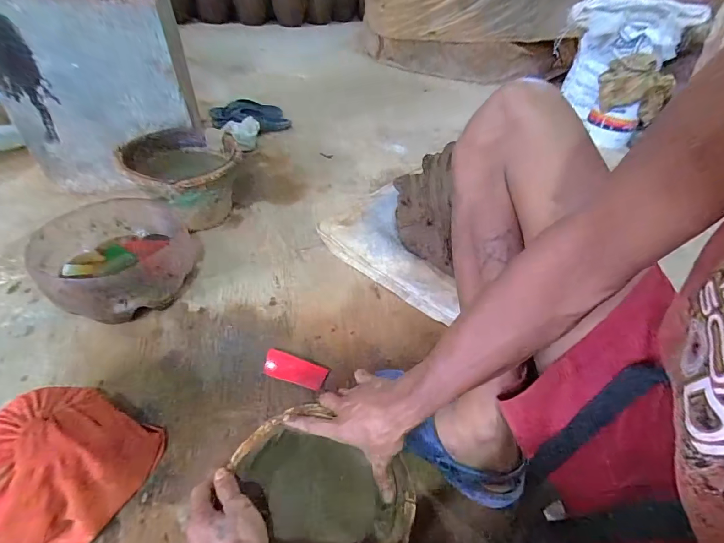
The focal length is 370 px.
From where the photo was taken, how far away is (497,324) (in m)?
0.343

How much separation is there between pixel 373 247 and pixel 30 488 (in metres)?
0.666

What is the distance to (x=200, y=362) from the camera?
625 mm

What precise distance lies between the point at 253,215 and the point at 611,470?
81.0 cm

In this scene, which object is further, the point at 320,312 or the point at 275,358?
the point at 320,312

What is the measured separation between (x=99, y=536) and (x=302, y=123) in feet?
4.931

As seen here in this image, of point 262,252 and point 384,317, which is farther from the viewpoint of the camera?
point 262,252

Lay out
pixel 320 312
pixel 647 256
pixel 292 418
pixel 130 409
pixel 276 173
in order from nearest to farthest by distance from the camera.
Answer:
pixel 647 256 → pixel 292 418 → pixel 130 409 → pixel 320 312 → pixel 276 173

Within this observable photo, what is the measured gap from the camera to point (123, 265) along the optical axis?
2.378 feet

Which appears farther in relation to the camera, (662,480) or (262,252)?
(262,252)

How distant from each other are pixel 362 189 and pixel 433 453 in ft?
2.383

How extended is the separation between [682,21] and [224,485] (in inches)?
69.19

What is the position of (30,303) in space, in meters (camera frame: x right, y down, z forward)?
(-0.612, 0.059, 0.676)

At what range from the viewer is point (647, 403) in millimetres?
335

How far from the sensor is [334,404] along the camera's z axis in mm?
487

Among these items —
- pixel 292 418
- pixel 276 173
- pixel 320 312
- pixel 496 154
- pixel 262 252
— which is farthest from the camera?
pixel 276 173

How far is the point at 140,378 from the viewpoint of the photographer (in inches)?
23.69

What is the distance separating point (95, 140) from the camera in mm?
882

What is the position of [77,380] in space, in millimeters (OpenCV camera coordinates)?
(-451, 172, 580)

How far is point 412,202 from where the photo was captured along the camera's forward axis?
811mm

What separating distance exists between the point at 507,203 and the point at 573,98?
4.818ft

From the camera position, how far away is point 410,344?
26.75 inches

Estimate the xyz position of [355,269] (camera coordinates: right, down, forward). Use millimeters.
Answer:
(-14, -4, 810)
